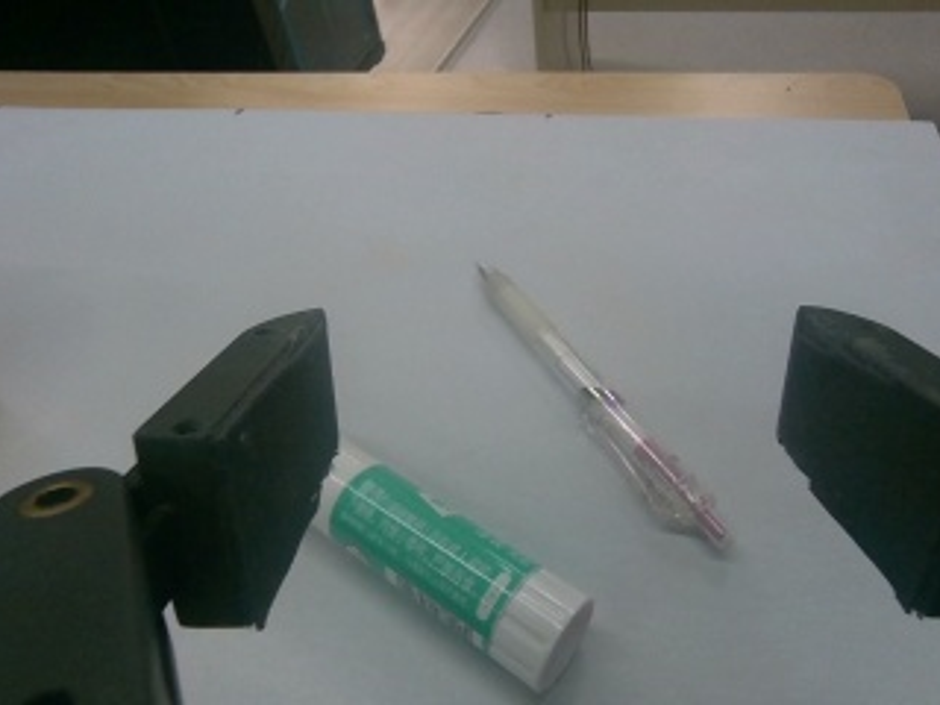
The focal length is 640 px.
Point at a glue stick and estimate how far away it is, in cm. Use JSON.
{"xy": [521, 612], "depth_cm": 15.1}
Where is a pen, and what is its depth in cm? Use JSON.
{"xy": [680, 503], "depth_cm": 18.4}
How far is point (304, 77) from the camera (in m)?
0.491
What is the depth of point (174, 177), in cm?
35.8
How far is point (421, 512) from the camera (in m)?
0.171
